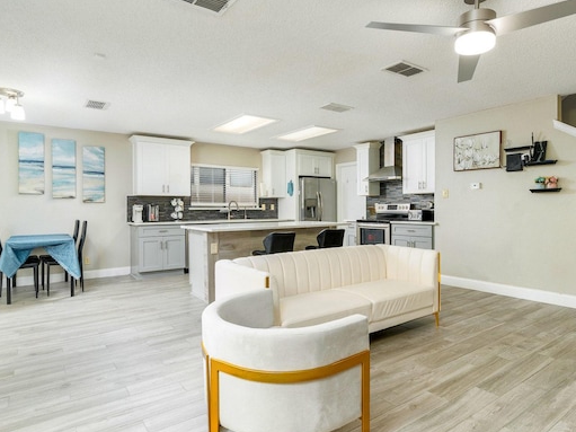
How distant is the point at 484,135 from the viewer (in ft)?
16.0

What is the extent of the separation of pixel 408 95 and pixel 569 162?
6.88 feet

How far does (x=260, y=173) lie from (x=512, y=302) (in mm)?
5534

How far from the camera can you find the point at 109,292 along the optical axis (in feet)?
16.3

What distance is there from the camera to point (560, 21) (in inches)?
102

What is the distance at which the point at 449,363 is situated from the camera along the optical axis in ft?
8.75

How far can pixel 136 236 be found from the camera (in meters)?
6.07

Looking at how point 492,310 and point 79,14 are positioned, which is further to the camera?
point 492,310

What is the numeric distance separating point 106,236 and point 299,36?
5156mm

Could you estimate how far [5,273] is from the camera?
4279 millimetres

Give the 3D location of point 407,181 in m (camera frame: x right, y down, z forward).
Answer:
(2.22, -0.65, 6.39)

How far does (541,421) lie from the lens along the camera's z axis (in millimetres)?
1957

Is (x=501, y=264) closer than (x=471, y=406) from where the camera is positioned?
No

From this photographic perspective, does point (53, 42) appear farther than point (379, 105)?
No

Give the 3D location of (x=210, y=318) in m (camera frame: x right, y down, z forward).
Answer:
(-0.34, 0.45, 1.52)

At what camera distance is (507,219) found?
15.4 feet

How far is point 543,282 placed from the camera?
4.39 m

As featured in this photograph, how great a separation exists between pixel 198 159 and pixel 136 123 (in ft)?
5.98

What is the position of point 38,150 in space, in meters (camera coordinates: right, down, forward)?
(-4.07, -1.07, 5.62)

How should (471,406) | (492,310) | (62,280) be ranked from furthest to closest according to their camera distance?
(62,280), (492,310), (471,406)

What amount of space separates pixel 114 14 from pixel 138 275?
4.71 m

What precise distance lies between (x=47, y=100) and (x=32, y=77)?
0.87 metres

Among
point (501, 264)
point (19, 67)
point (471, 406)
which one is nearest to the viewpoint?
point (471, 406)
